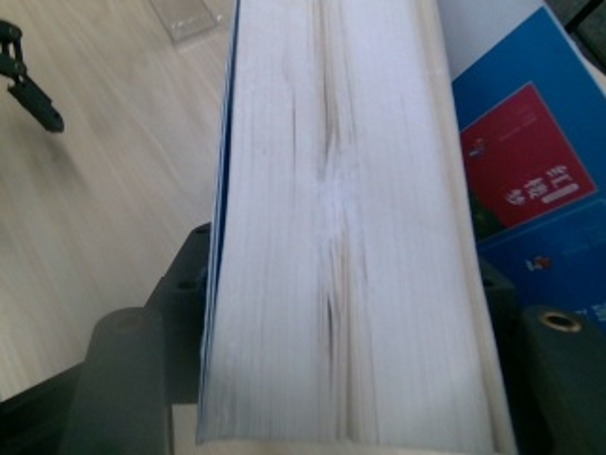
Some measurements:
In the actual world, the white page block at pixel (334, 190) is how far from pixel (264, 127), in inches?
0.7 inches
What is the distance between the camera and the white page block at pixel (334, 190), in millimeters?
76 millimeters
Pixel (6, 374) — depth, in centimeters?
27.3 centimeters
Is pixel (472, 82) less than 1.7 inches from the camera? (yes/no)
No
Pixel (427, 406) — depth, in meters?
0.063 meters
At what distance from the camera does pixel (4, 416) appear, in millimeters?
55 millimeters
